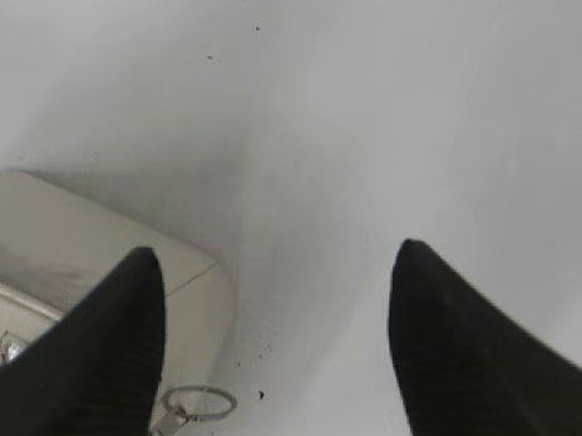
less depth (the point at 266,380 vs the point at 10,233): point at 10,233
distance to the point at 409,95 minus distance to the point at 4,348 (centimeters): 9
the bag near 31,233 camera range (centimeters): 27
